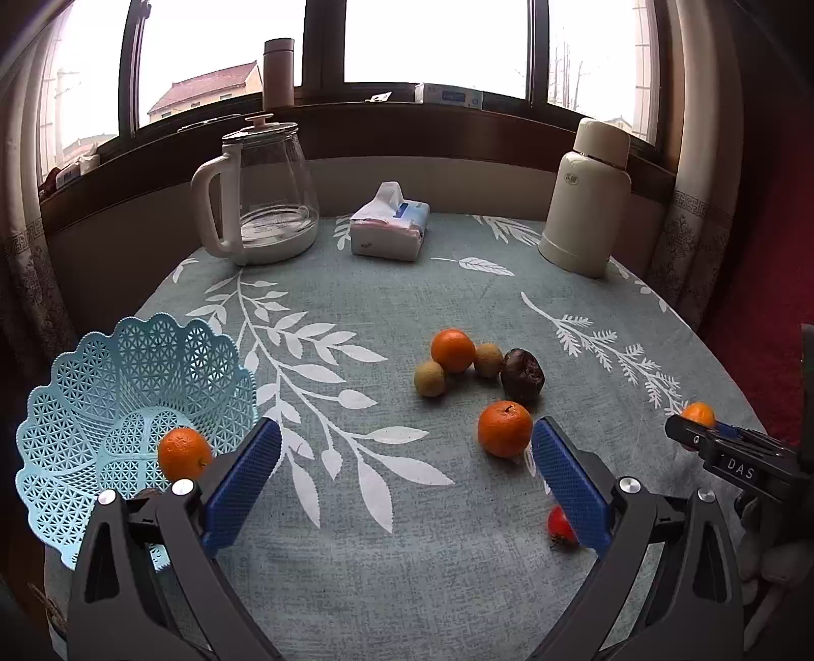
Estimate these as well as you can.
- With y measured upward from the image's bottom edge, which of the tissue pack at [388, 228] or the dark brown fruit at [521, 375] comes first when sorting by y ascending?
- the dark brown fruit
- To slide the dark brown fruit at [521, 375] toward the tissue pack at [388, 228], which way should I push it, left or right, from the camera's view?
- left
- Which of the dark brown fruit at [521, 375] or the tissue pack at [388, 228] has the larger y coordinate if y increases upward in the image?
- the tissue pack
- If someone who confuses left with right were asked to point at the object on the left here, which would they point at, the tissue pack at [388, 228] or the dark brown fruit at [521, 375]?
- the dark brown fruit
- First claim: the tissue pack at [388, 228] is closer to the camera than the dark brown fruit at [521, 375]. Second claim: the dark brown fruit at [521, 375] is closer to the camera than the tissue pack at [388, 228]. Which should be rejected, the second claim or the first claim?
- the first claim
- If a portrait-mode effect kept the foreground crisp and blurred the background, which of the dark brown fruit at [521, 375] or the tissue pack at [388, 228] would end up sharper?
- the dark brown fruit
